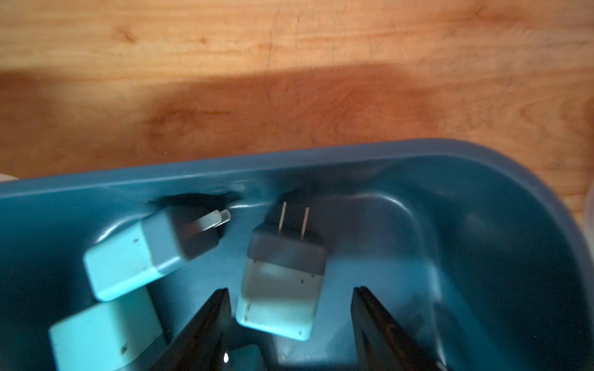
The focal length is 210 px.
The gripper-frame move from the fingertips to the dark blue tray seen at (440, 226) is 9 cm right, 1 cm up and 3 cm forward.
